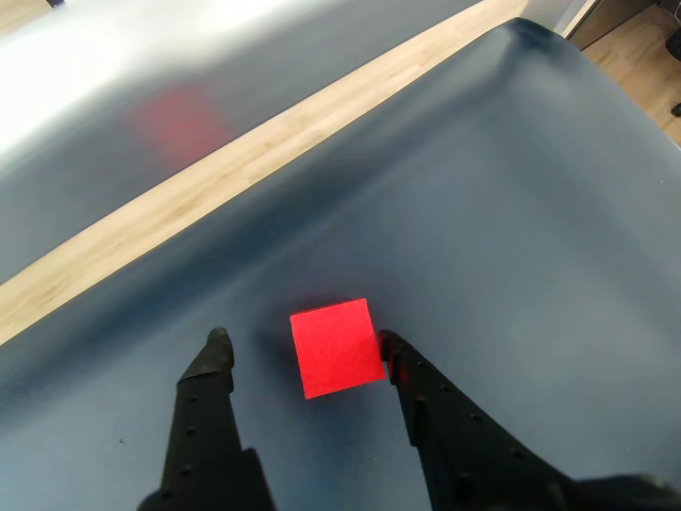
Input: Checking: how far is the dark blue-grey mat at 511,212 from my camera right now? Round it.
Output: Approximately 0.20 metres
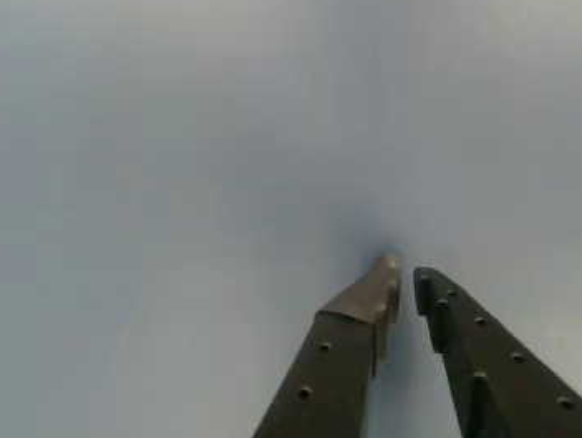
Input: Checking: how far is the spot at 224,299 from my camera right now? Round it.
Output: Approximately 0.16 metres
